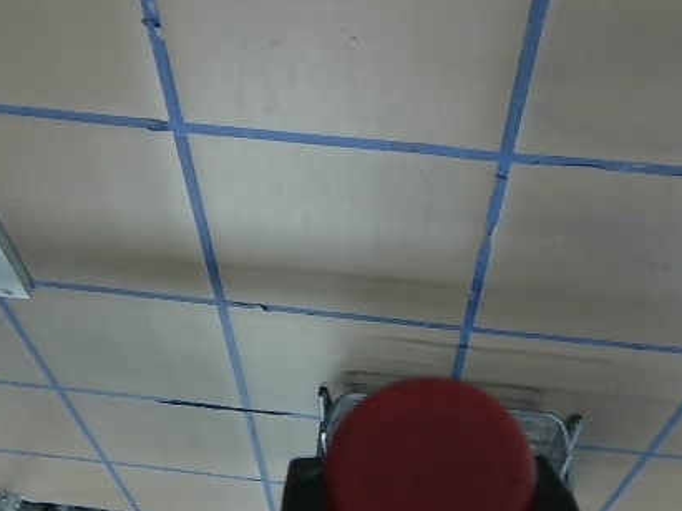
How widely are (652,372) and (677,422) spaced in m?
0.12

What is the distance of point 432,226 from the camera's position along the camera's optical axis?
0.62 m

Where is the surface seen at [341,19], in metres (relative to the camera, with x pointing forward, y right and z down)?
(0.468, 0.000, -0.145)

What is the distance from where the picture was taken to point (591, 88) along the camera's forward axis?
48.4 cm

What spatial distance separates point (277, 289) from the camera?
722mm

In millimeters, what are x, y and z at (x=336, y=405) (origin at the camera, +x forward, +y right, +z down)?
(864, -5, 167)

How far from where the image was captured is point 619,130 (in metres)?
0.51

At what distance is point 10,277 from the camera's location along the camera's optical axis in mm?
748

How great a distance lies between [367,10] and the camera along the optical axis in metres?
0.46

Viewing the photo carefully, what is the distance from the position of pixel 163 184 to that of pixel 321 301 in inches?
7.58

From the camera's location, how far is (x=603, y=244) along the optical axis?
608 millimetres

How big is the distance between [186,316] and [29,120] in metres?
0.27

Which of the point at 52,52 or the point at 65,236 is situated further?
the point at 65,236

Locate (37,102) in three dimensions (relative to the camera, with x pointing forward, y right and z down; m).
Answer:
(0.562, -0.221, -0.112)

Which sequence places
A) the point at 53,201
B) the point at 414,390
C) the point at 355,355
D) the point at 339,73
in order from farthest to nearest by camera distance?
the point at 355,355 > the point at 53,201 > the point at 339,73 > the point at 414,390

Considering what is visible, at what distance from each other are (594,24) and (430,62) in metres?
0.10

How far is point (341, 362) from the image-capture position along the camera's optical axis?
2.688 feet

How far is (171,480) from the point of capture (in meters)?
1.19

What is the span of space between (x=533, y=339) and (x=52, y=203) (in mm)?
453

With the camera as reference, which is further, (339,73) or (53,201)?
(53,201)

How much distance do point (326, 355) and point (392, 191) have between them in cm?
27.7

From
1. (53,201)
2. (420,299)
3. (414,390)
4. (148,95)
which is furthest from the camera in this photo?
(420,299)

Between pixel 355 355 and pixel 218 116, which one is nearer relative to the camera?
pixel 218 116
